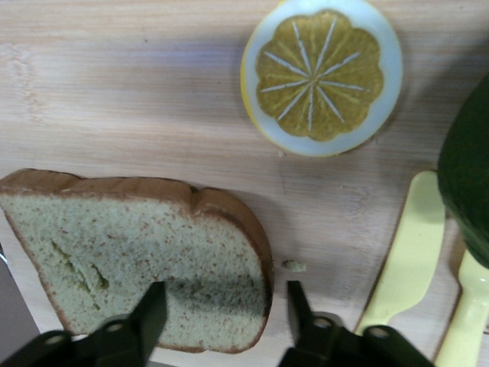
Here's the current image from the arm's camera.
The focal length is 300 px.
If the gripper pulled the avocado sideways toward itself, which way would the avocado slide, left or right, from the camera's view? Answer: left
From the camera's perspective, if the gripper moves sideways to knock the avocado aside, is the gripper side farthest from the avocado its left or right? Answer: left
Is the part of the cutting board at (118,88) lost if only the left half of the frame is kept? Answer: no
